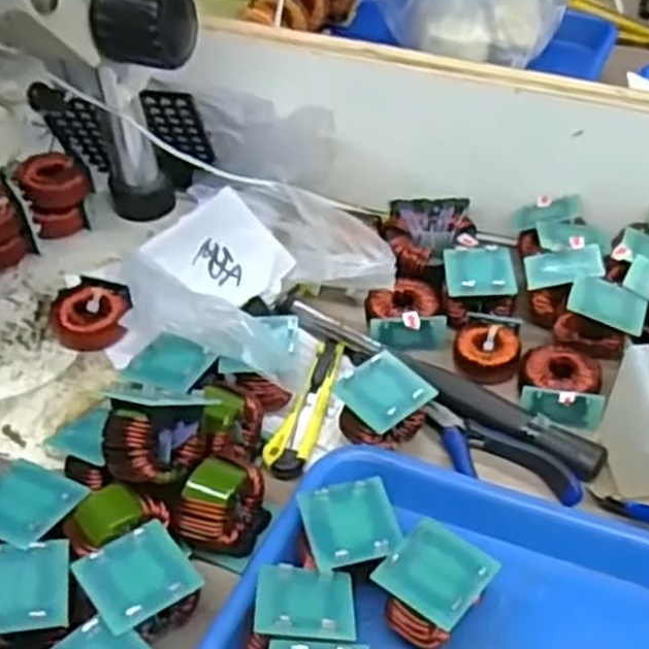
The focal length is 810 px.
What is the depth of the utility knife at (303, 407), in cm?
50.0
